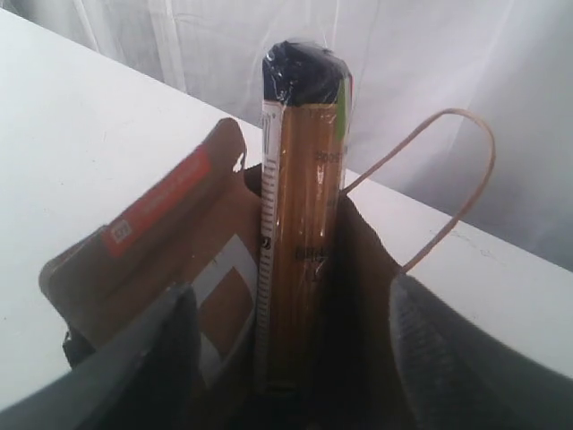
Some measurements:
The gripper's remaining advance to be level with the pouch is 3.3 in.
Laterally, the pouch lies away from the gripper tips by 2.3 in left.
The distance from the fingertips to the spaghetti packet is 5.4 in.
